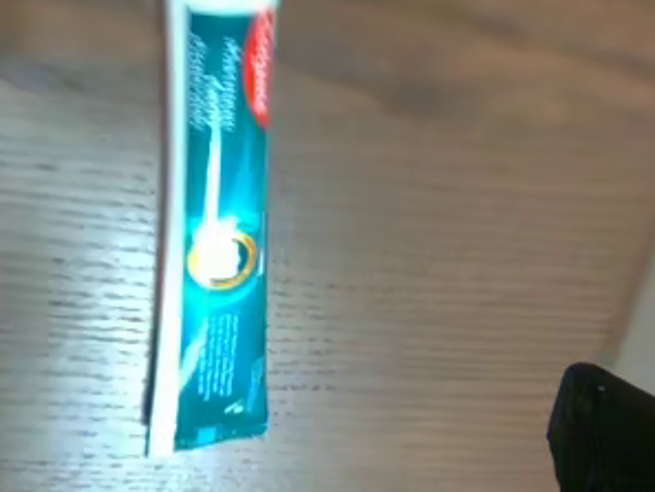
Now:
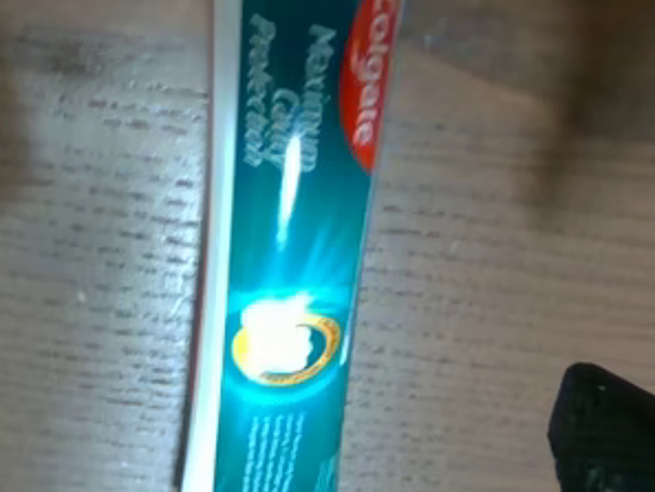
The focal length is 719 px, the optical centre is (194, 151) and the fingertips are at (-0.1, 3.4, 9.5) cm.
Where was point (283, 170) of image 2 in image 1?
[214, 131]
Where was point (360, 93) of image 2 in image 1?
[256, 82]
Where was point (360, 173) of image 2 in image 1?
[261, 132]
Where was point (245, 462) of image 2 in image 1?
[200, 360]
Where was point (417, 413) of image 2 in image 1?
[318, 329]
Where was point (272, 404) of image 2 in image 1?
[216, 306]
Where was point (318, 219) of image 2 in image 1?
[236, 164]
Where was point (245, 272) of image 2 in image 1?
[195, 202]
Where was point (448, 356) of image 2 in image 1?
[334, 281]
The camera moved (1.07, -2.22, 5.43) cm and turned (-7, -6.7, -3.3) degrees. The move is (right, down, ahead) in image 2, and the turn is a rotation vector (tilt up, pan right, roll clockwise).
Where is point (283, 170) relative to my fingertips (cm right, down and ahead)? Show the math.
In image 1: (214, 131)
Lens distortion: small
Without the rotation = (214, 131) rotated by (7, 6.7, 3.3) degrees = (303, 45)
Parallax in y = 45 - 170 = -125 px
Pixels from centre = 45 - 151 = -106 px
Depth = (focal length × move down - pixels from centre × move ahead) / parallax = (719 × (-2.22) - (-106) × 5.43) / (-125) = (-1596.18 - (-575.58)) / (-125) = -1020.6 / (-125) = 8.2 cm
Right of the camera = (x - centre x) × depth / focal length = (283 - 194) × 8.2 / 719 = 1.0 cm
Down from the camera = (y - centre y) × depth / focal length = (170 - 151) × 8.2 / 719 = 0.2 cm
Offset = (right, down, depth) - fingertips = (1.0, 0.2, 8.2) - (-0.1, 3.4, 9.5) = (1.1, -3.2, -1.3) cm
Between the fingers? no
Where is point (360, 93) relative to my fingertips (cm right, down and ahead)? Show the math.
In image 1: (256, 82)
Lens distortion: small
Without the rotation = (256, 82) rotated by (7, 6.7, 3.3) degrees = (351, -4)
Parallax in y = -4 - 93 = -97 px
Pixels from centre = -4 - 151 = -155 px
Depth = (focal length × move down - pixels from centre × move ahead) / parallax = (719 × (-2.22) - (-155) × 5.43) / (-97) = (-1596.18 - (-841.65)) / (-97) = -754.53 / (-97) = 7.8 cm
Right of the camera = (x - centre x) × depth / focal length = (360 - 194) × 7.8 / 719 = 1.8 cm
Down from the camera = (y - centre y) × depth / focal length = (93 - 151) × 7.8 / 719 = -0.6 cm
Offset = (right, down, depth) - fingertips = (1.8, -0.6, 7.8) - (-0.1, 3.4, 9.5) = (1.9, -4.0, -1.7) cm
Between the fingers? no
